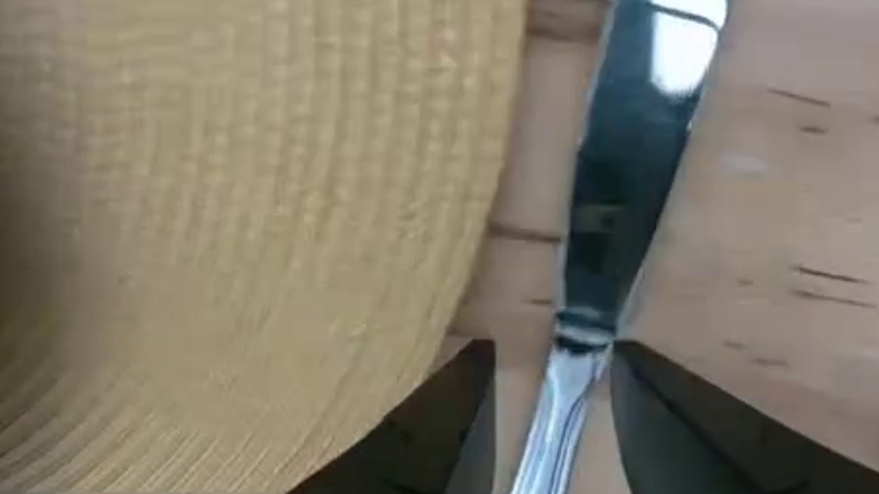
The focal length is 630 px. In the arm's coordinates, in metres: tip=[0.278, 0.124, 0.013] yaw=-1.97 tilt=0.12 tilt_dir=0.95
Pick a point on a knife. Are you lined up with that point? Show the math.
Knife: pixel (616, 194)
Spot straight below the gripper: (555, 320)
Error right in the picture ≈ 0.011 m
Error up in the picture ≈ 0.026 m
Picture right, in the arm's axes = (cos(yaw), sin(yaw)) = (cos(-1.97), sin(-1.97)) = (-0.389, -0.921)
Picture up, in the arm's axes = (-sin(yaw), cos(yaw)) = (0.921, -0.389)
Move = error right × picture right + error up × picture up = 0.011 × (-0.389, -0.921) + 0.026 × (0.921, -0.389) = (0.020, -0.020) m
Goal = tip + move = (0.278, 0.124) + (0.020, -0.020) = (0.298, 0.104) m
Length of the move = √(0.020² + (-0.020)²) = 0.028 m
Lined up (within 0.02 m)? 0.028 ≥ 0.02, so no
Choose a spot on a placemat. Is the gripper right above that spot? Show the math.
Placemat: pixel (200, 155)
Spot straight below the gripper: (555, 320)
Error right in the picture ≈ -0.071 m
Error up in the picture ≈ 0.032 m
Picture right, in the arm's axes = (cos(yaw), sin(yaw)) = (cos(-1.97), sin(-1.97)) = (-0.389, -0.921)
Picture up, in the arm's axes = (-sin(yaw), cos(yaw)) = (0.921, -0.389)
Move = error right × picture right + error up × picture up = -0.071 × (-0.389, -0.921) + 0.032 × (0.921, -0.389) = (0.057, 0.053) m
Goal = tip + move = (0.278, 0.124) + (0.057, 0.053) = (0.335, 0.177) m
Length of the move = √(0.057² + 0.053²) = 0.078 m
Lined up (within 0.02 m)? 0.078 ≥ 0.02, so no
